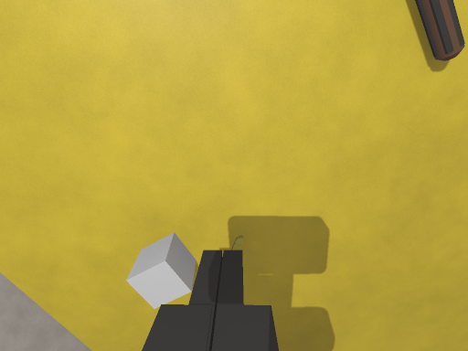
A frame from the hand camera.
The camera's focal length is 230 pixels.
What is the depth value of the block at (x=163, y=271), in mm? 149 mm
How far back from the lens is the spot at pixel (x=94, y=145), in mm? 147 mm
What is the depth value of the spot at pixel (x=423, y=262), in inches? 7.8 in
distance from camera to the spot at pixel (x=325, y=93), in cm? 14.3 cm
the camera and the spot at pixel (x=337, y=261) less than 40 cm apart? yep
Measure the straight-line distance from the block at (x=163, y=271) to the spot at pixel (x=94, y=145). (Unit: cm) 9.1 cm
